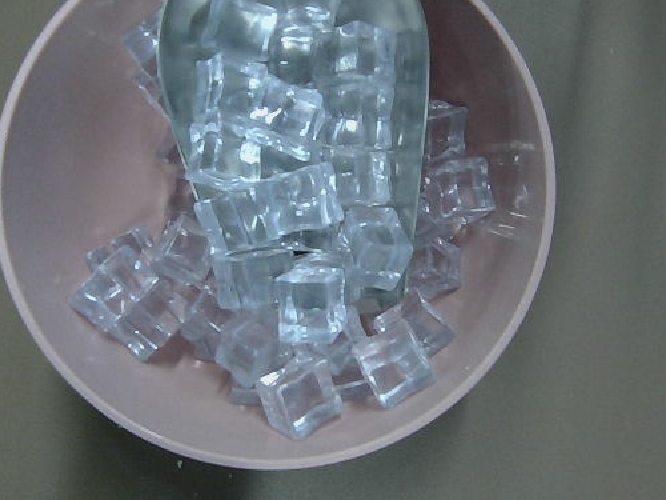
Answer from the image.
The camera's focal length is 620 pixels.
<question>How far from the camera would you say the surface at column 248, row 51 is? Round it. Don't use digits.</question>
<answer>Twenty-three centimetres.</answer>
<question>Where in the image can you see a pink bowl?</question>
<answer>column 27, row 263</answer>
